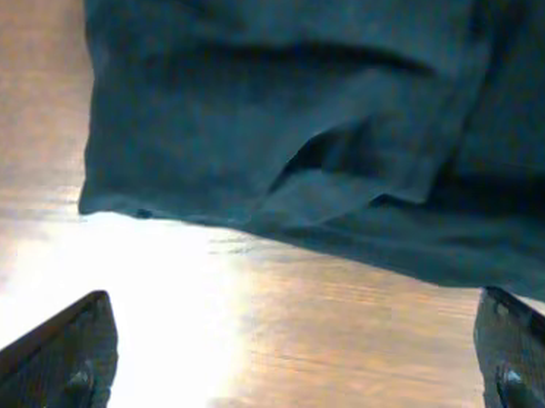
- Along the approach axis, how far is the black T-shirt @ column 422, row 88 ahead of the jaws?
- 4.5 inches.
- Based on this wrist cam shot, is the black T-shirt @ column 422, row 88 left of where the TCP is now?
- No.
